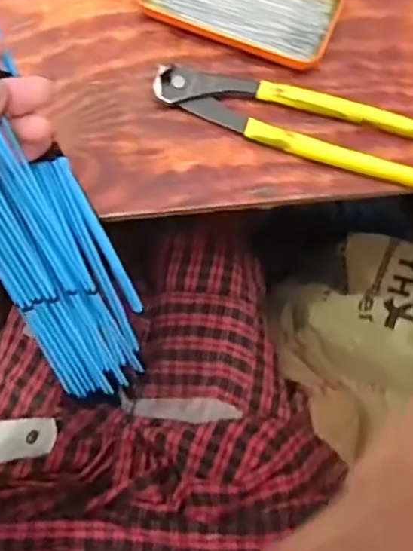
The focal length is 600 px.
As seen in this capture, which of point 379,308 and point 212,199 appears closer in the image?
point 212,199

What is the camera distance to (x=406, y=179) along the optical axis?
0.406m

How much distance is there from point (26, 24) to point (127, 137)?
12.4cm

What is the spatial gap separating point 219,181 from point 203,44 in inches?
4.42

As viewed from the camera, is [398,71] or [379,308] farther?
[379,308]

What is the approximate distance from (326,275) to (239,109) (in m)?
0.640

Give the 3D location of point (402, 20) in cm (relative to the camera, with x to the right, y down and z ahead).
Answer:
(15.1, -19.6, 43.8)

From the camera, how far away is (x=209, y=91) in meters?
0.401

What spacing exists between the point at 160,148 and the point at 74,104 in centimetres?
7.1

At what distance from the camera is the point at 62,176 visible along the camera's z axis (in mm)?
361

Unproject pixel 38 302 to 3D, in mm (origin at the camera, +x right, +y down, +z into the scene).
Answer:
(-111, 16, 395)

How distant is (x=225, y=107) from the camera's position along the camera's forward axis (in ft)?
1.356

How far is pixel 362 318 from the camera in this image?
0.751 m

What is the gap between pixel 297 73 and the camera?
42.3 cm

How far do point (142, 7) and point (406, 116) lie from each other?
213 mm

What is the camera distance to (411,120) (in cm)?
41.5

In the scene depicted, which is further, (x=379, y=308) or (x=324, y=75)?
(x=379, y=308)

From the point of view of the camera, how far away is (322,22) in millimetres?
418

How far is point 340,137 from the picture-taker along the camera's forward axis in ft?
1.340

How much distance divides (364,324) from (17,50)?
0.516 metres

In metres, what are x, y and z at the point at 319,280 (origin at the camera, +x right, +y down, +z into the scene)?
(0.189, 0.002, 1.028)
